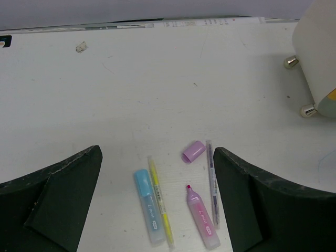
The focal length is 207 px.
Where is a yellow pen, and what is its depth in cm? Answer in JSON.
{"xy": [160, 202], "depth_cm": 34.5}
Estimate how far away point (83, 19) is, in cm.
50.1
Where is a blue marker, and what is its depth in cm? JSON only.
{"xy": [148, 205], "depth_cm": 33.6}
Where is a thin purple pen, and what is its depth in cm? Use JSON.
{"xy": [211, 181], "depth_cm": 36.6}
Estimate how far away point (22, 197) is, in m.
0.07
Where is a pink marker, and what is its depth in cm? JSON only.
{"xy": [202, 215], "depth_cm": 33.4}
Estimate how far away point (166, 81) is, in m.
0.44
